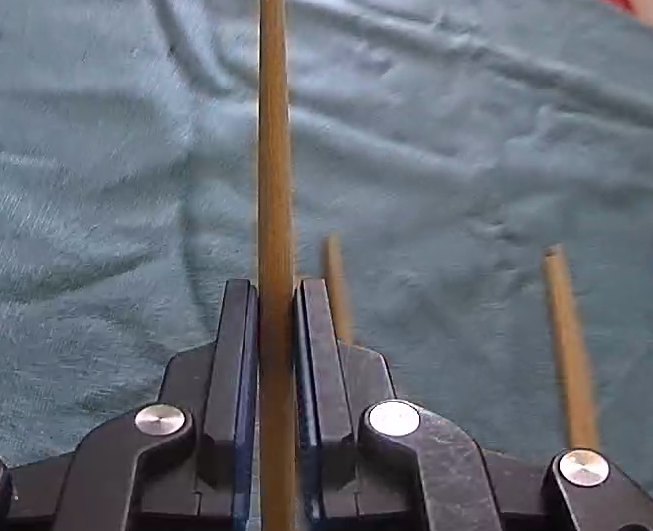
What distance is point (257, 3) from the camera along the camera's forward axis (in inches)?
13.60

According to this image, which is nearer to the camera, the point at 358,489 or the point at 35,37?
the point at 358,489

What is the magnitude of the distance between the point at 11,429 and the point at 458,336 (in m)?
0.188

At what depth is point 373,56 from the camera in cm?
35.7

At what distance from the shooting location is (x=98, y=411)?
19.9cm

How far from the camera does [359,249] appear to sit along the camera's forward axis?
0.913ft

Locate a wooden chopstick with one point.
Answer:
[273,114]

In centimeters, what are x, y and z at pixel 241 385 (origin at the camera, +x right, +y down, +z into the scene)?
(-1.3, 1.9, 9.5)

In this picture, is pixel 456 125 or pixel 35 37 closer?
pixel 35 37

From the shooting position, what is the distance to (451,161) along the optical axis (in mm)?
333

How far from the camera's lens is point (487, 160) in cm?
34.4

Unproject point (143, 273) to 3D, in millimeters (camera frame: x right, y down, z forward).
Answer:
(-71, 5, 231)

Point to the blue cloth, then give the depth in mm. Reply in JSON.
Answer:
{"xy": [42, 193], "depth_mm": 230}

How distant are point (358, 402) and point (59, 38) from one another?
0.874ft

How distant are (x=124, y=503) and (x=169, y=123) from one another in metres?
0.232

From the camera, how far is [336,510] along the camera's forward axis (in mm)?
74

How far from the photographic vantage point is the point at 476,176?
33.4 cm

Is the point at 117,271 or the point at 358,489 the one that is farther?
the point at 117,271

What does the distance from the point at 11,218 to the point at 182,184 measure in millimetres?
76
